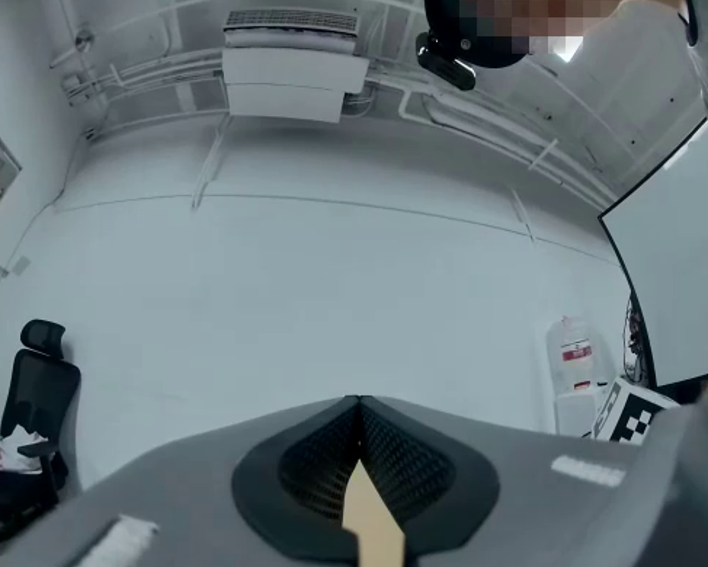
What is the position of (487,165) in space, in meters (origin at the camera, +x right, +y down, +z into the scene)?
(1.396, -1.259, 1.949)

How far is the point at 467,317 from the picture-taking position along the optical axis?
1114 mm

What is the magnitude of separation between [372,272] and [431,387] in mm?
631

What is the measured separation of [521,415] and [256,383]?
1379 mm

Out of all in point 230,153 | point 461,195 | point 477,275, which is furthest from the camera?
point 461,195

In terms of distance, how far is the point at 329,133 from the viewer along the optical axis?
163.2 cm

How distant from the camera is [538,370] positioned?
106.2cm

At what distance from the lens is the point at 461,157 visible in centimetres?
186.8

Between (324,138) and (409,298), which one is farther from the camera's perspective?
(324,138)

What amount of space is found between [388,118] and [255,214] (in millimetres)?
1506

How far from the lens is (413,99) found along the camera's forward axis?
1366mm

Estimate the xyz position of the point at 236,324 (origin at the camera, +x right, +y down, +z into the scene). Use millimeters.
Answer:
(-520, 180, 888)

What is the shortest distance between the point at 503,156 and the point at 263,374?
3045 mm

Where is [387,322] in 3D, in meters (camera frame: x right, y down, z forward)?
(0.159, 0.183, 1.023)

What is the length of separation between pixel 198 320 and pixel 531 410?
182.4cm

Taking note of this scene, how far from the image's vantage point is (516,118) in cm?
136.0

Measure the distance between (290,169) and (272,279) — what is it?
2.730ft

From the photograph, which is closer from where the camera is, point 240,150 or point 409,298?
point 409,298

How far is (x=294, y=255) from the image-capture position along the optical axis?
108.6cm

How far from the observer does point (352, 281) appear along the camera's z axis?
1.080 m

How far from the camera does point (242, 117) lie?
156.4 centimetres

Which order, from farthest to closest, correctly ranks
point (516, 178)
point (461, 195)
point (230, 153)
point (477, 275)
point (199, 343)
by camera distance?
point (516, 178)
point (461, 195)
point (230, 153)
point (477, 275)
point (199, 343)

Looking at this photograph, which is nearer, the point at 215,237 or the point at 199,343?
the point at 199,343
